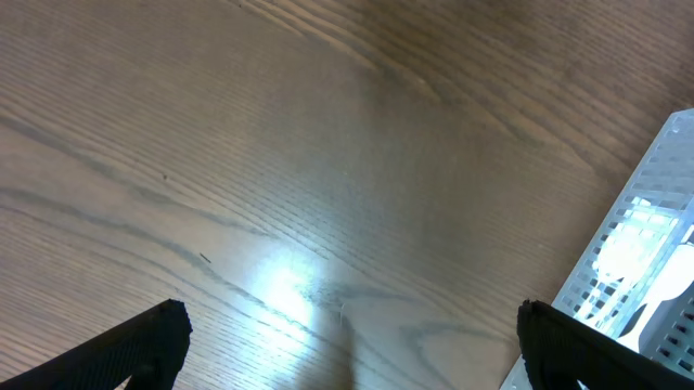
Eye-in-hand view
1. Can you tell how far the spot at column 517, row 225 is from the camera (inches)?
About 13.2 inches
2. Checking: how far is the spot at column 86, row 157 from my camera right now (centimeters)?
About 33.5 centimeters
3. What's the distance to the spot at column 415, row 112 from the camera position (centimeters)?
About 32.5 centimeters
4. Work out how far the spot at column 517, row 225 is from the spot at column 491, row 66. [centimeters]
About 15.1 centimeters
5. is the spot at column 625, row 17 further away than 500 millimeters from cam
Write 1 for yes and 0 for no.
0
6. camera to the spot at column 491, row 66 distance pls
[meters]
About 0.319 meters
